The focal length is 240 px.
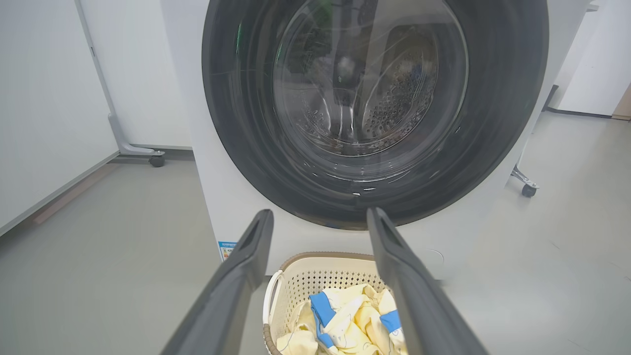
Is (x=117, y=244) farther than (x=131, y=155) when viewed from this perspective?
No

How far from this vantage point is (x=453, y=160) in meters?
0.382

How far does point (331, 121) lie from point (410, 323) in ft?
1.267

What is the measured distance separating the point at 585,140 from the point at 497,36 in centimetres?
206.9

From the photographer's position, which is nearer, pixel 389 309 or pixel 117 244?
pixel 389 309

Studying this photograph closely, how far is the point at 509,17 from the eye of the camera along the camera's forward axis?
0.281m

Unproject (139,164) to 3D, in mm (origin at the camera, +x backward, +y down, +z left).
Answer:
(-1065, -29, 777)

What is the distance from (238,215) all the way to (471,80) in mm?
450

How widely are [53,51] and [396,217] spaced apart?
1092 mm

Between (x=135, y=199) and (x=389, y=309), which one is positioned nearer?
(x=389, y=309)

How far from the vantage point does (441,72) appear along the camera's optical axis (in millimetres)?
364

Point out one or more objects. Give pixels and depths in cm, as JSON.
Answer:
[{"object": "white panel wall", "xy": [45, 98], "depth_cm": 70.3}, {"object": "basket", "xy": [296, 280], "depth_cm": 49.9}, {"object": "door", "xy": [374, 98], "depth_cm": 41.6}]

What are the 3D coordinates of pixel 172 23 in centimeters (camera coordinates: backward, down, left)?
(-31.7, -19.6, 18.9)

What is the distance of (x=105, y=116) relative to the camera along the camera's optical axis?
937mm

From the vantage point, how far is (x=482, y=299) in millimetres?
569

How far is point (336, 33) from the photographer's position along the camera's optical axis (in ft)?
1.149

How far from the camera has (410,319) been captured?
0.217 ft

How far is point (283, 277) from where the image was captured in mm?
459
